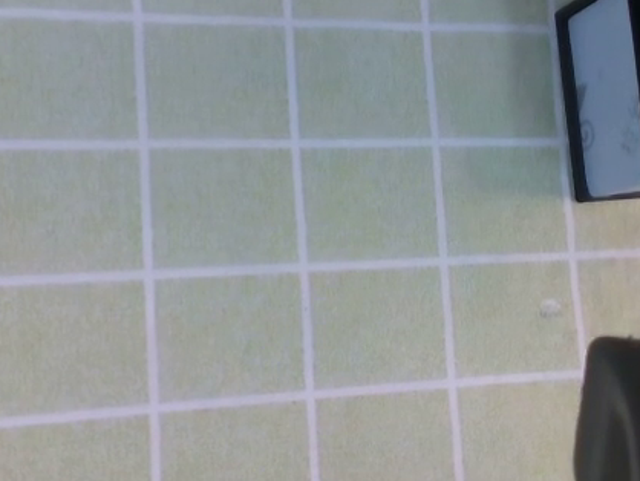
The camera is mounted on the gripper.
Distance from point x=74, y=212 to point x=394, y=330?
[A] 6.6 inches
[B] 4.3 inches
B
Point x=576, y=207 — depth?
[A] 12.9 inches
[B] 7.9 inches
A
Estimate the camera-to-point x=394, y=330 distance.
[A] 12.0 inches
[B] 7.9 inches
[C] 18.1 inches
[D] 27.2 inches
A
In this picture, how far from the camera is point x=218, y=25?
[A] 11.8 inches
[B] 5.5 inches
A
